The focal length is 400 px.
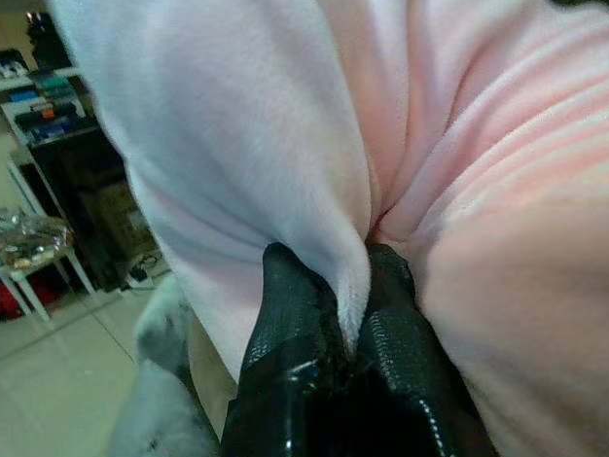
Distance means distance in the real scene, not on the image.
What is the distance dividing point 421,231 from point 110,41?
72 millimetres

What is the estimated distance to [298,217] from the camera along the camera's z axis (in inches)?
2.69

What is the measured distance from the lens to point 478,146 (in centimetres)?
8.3

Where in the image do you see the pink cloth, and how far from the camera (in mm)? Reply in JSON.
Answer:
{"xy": [235, 123], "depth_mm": 67}

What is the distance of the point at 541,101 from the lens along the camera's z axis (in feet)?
0.258

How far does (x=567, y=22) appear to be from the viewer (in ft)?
0.265

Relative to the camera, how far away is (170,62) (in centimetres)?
6.7

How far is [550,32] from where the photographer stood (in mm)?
82

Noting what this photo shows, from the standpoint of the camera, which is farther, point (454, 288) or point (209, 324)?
point (209, 324)

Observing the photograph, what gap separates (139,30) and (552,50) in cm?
8.1

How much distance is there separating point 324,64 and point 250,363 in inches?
1.99

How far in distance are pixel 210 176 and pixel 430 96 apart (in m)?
0.052

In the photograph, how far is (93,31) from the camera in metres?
0.076

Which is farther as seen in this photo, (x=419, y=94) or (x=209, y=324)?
(x=209, y=324)

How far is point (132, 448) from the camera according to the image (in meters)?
0.395

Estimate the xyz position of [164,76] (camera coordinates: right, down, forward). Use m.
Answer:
(-0.024, -0.027, 0.068)

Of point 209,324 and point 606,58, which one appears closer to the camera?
point 606,58

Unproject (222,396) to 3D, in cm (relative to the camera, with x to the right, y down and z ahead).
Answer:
(-8.9, 18.1, 42.3)
